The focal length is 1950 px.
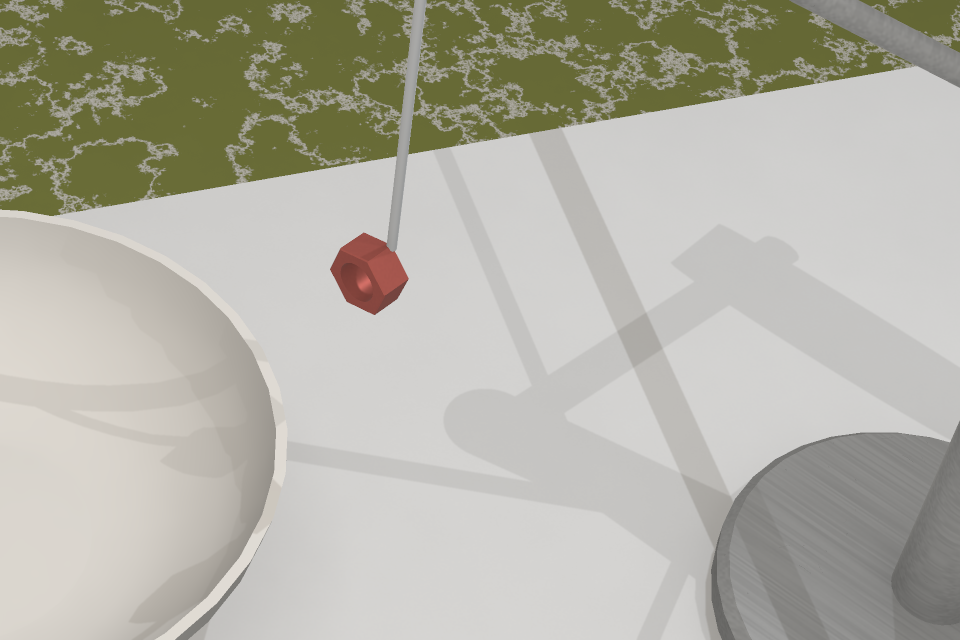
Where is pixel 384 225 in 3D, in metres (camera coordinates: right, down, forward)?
(-0.032, -0.031, 0.646)

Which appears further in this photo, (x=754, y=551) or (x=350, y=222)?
(x=350, y=222)

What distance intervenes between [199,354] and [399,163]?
131 mm

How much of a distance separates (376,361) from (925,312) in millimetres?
186

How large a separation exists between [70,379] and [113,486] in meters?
0.04

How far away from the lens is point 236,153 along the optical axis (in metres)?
1.62

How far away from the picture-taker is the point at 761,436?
1.968 ft

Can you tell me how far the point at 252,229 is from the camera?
25.10 inches

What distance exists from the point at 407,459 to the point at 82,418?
0.312 ft

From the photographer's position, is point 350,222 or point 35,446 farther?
point 350,222

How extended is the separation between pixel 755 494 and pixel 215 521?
156 millimetres

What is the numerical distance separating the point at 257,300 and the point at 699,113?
0.620ft

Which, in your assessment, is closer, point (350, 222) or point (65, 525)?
point (65, 525)

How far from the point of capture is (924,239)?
67.4 cm

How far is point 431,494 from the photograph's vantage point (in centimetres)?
56.8

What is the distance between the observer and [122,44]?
5.597 feet

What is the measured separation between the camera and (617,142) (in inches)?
27.20

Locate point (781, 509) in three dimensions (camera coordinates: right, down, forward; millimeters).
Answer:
(87, 55, 561)

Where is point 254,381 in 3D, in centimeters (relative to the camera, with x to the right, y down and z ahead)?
(-6.2, 1.7, 53.5)

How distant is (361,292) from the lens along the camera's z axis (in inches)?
18.69

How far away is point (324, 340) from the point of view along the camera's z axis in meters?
0.61
